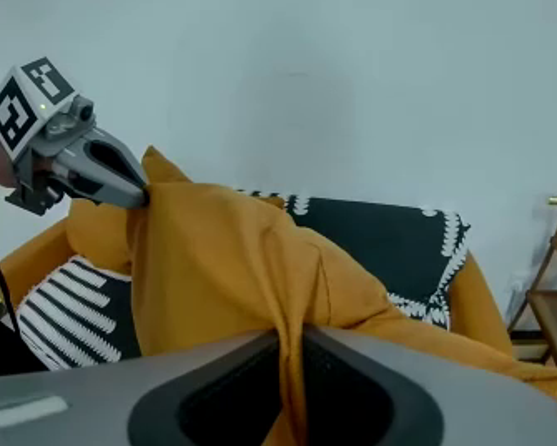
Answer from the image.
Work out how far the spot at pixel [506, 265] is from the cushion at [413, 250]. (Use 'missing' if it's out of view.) approx 40.6 cm
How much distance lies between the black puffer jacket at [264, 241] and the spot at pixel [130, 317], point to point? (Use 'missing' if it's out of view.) missing
